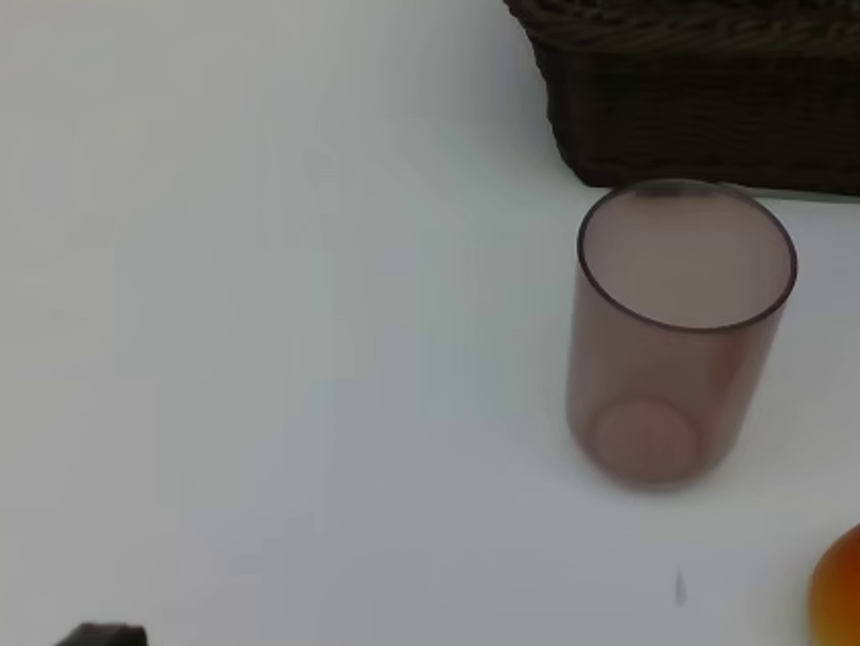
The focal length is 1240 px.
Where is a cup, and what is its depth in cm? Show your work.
Location: (683, 259)
Edges: (670, 486), (692, 181)
Size in pixels = sqrt((692 - 670)^2 + (486 - 181)^2) = 306 px
Physical size: about 10.9 cm
Depth = focal length * physical size / size in pixels = 1240 * 10.9 / 306 = 44.2 cm
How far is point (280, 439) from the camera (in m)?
0.466
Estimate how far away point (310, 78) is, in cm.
60.7
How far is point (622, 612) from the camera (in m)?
0.426
